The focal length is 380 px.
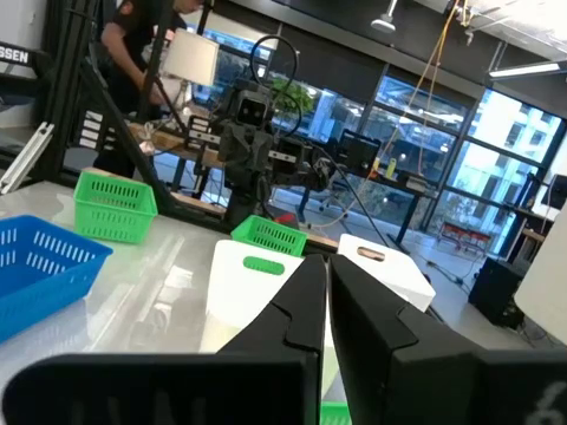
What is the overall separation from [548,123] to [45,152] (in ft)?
14.612

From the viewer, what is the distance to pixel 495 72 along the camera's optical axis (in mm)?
3630

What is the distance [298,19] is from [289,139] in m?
3.405

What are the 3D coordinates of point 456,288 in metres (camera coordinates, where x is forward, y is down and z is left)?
(3.679, 0.742, -1.691)

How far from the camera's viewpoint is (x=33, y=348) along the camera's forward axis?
33.6 cm

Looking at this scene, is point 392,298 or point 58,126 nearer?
point 392,298

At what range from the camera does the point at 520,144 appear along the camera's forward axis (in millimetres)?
3833

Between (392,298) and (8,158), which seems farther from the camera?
(8,158)

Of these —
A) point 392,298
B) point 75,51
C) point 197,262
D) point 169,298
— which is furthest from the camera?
point 75,51

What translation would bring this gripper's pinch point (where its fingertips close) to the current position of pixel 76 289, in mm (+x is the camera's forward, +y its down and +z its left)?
(286, 59, 223)

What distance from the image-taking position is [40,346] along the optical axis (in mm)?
342

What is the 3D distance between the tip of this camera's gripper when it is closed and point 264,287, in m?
0.394

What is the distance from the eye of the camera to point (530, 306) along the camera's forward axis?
291 millimetres

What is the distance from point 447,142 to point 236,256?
3832 mm

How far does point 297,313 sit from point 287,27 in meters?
3.967

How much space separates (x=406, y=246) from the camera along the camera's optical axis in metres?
4.001

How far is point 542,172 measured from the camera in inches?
152.38

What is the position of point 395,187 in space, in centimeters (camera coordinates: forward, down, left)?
(372.2, -24.8, -109.3)

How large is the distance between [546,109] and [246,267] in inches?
171.86

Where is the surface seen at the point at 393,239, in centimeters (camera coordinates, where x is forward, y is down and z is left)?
(389.0, 27.0, -113.1)

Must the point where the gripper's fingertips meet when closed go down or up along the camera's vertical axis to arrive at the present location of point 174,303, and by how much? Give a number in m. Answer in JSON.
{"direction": "down", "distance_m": 0.093}

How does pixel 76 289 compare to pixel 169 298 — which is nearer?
pixel 76 289

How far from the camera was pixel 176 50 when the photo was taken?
161.1 cm

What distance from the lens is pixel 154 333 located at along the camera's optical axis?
40.8 cm

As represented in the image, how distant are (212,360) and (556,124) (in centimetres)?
475.9

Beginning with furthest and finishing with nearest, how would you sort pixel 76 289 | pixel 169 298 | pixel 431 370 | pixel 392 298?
pixel 169 298 > pixel 76 289 > pixel 392 298 > pixel 431 370

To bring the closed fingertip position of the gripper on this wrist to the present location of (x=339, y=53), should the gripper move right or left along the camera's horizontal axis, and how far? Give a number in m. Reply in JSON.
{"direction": "right", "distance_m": 0.525}
